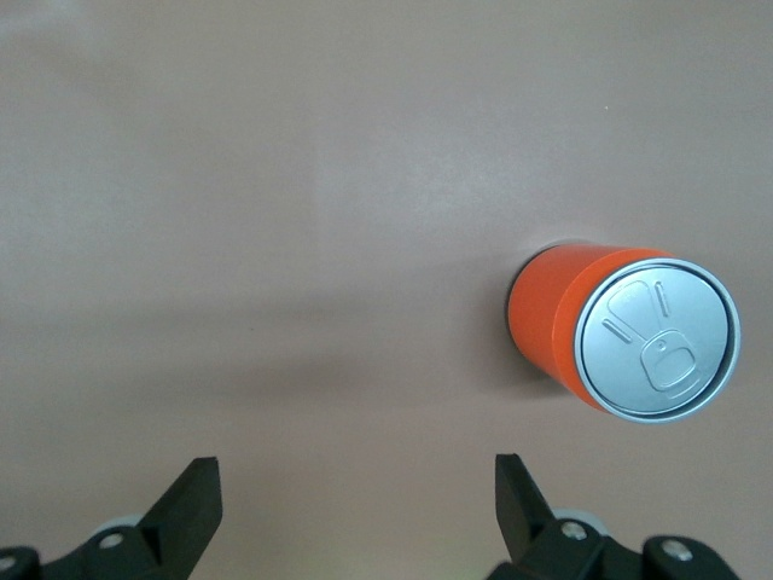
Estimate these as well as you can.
remaining stroke from the jaw tips to the grey lid	0.293m.
the orange can lateral displacement from the jaws	0.255m to the right.
the grey lid lateral offset from jaws	0.279m to the right.
end effector to the orange can axial	0.293m.
